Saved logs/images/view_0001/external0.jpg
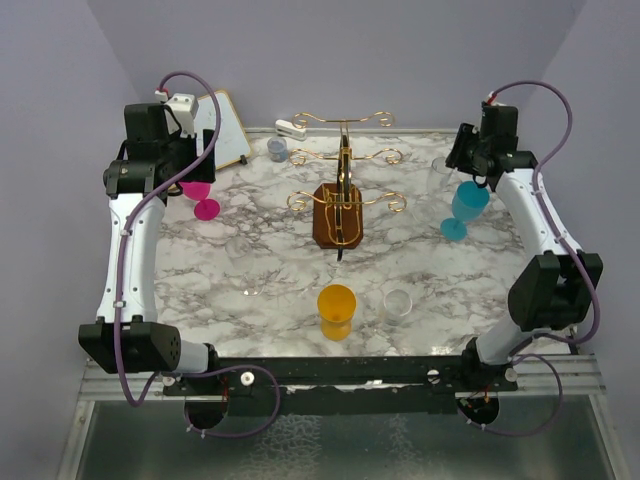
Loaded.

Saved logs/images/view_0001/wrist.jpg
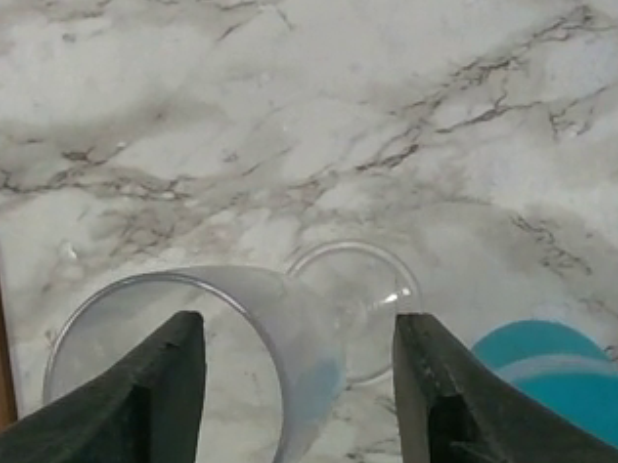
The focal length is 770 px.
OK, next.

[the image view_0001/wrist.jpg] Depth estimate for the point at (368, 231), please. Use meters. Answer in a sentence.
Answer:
The z-distance from the camera to the point at (368, 231) is 0.358 metres.
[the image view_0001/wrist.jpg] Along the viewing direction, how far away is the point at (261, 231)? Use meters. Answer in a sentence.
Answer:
The distance from the camera to the point at (261, 231) is 0.370 metres.
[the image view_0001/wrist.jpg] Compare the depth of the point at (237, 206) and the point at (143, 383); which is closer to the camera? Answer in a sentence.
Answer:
Looking at the point at (237, 206) and the point at (143, 383), what sits nearer the lens is the point at (143, 383).
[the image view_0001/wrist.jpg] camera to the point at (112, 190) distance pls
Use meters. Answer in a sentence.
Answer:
Along the camera's viewing axis, the point at (112, 190) is 0.388 metres out.
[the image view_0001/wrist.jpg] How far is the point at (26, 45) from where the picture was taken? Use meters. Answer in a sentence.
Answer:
Measured from the camera, the point at (26, 45) is 0.400 metres away.
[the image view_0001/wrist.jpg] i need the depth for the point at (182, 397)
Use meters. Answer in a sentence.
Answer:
The point at (182, 397) appears at a camera distance of 0.124 metres.
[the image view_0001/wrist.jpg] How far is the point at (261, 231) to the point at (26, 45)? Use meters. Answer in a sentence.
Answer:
In the real scene, the point at (261, 231) and the point at (26, 45) are separated by 0.159 metres, point to point.
